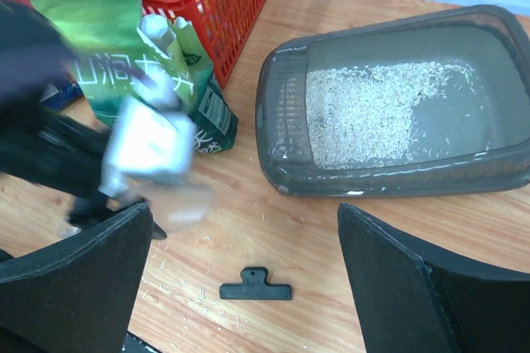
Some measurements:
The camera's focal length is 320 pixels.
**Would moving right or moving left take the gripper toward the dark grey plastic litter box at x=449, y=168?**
Right.

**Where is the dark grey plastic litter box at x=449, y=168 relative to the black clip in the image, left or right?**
Right.

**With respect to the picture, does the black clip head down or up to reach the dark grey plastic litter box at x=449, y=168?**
Up.

